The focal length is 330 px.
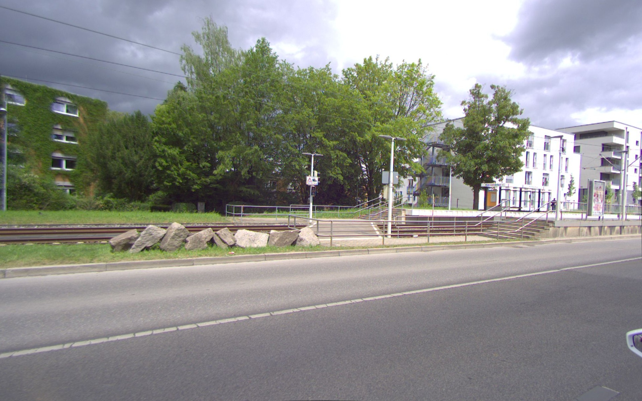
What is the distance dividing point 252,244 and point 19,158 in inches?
1144

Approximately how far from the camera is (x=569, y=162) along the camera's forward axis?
5902cm

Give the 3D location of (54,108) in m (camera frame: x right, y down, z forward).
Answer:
(-25.67, -8.65, 31.41)

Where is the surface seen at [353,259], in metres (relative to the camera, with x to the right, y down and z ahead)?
(0.79, 1.41, 8.56)

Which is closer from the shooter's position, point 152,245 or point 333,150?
point 152,245

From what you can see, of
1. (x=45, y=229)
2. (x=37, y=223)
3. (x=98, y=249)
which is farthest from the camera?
(x=37, y=223)

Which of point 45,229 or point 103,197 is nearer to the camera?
point 45,229

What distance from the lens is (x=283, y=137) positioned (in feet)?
101

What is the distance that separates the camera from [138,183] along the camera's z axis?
29.3 meters

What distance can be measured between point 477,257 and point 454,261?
1209 millimetres

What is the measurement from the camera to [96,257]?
6.78 meters

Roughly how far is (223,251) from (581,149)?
85.4m

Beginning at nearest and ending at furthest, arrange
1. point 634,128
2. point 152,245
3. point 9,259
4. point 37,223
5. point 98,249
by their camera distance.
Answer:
point 9,259
point 98,249
point 152,245
point 37,223
point 634,128

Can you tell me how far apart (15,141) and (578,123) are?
299 feet

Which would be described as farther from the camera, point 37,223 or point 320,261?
point 37,223

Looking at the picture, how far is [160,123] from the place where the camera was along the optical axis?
2798cm

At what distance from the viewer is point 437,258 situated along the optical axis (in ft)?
29.6

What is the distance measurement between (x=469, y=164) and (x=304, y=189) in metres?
17.5

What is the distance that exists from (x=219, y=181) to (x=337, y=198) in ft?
43.6

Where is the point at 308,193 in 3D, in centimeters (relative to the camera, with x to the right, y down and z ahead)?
(-167, -105, 3702)

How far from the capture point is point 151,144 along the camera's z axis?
87.3 feet

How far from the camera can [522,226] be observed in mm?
15775

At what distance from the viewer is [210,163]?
30973 mm
